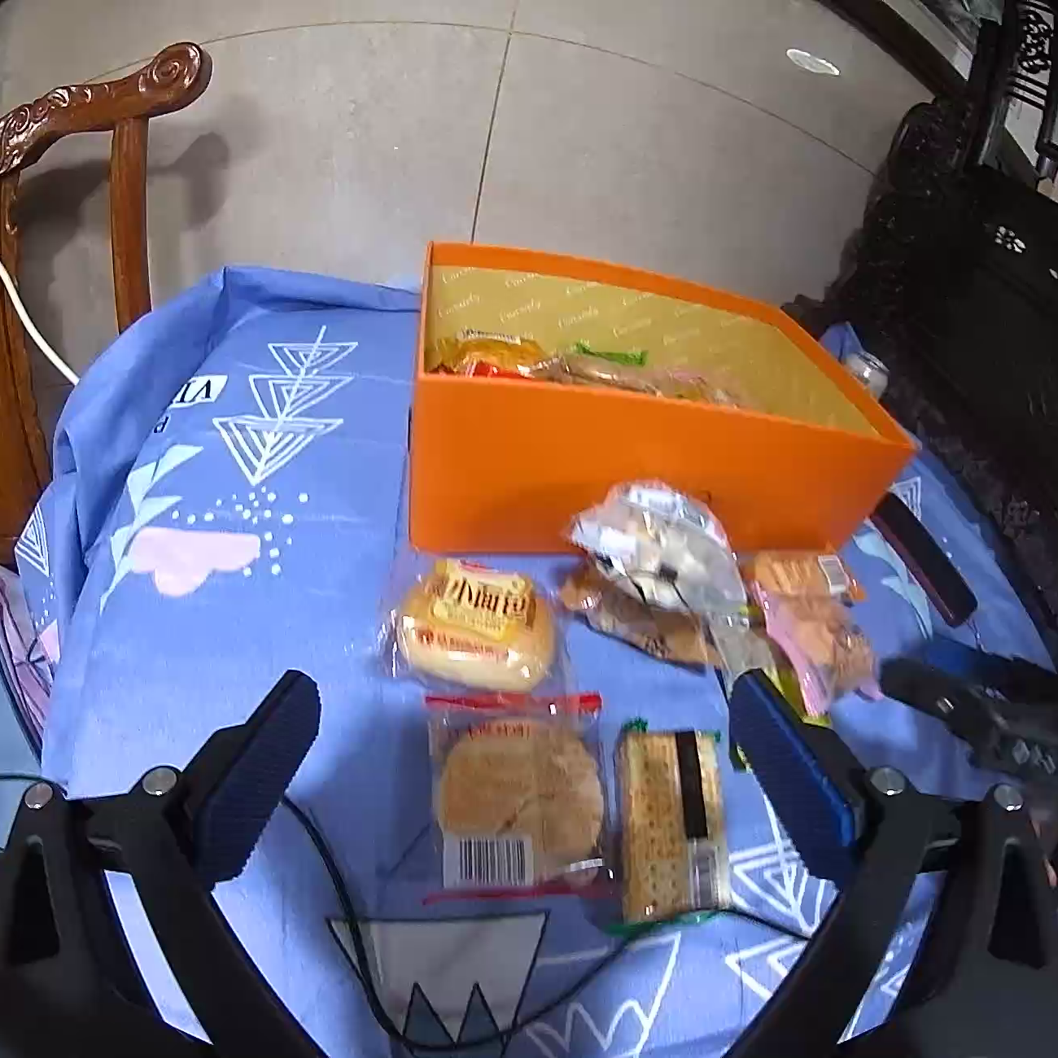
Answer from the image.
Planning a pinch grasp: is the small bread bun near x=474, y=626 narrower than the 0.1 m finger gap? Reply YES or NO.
YES
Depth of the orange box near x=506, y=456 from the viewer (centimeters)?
About 23.5 cm from the camera.
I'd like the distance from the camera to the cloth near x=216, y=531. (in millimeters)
The camera is 267 mm from the cloth near x=216, y=531.
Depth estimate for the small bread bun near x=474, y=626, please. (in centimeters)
21.7 cm.
